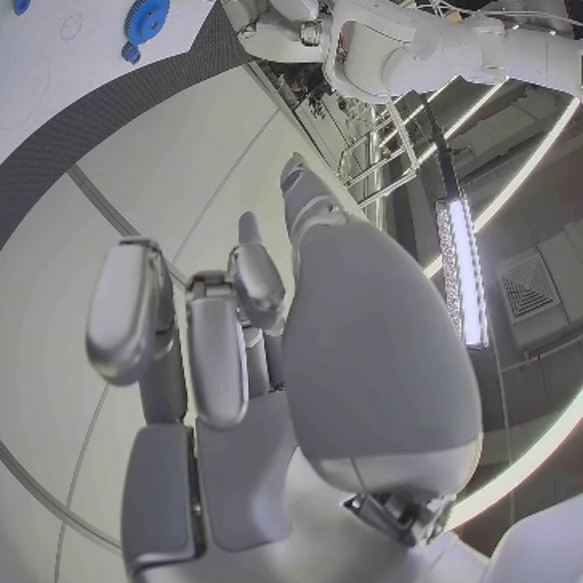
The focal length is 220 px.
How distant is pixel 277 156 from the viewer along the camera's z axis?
4.362 ft

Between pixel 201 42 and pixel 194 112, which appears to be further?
pixel 194 112

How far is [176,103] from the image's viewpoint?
0.848m

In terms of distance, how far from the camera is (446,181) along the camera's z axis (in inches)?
21.12

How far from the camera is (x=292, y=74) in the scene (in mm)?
1581

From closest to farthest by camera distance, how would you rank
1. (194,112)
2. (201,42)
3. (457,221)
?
(201,42), (457,221), (194,112)

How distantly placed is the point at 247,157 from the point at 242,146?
6.5 centimetres

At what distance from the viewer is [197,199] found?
110.1cm

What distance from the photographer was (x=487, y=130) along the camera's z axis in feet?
6.696

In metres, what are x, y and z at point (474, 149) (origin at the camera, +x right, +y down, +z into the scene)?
(2.811, -1.676, 2.267)

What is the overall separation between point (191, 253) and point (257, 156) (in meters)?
0.630

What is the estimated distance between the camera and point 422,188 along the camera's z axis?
265.1 centimetres

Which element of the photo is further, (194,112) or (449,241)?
(194,112)

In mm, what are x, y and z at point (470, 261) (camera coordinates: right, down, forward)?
(500, -54, 479)

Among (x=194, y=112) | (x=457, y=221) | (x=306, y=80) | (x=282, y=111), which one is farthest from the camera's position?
(x=306, y=80)

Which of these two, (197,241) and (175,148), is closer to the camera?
(175,148)

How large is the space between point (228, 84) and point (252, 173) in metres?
0.469

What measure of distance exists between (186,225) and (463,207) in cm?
125.0

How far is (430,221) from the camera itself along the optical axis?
2.484 m

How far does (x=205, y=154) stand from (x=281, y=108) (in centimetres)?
53.7

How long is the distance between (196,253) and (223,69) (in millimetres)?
822

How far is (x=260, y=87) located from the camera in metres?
1.077

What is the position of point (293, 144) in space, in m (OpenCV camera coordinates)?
(0.009, -0.790, 1.327)
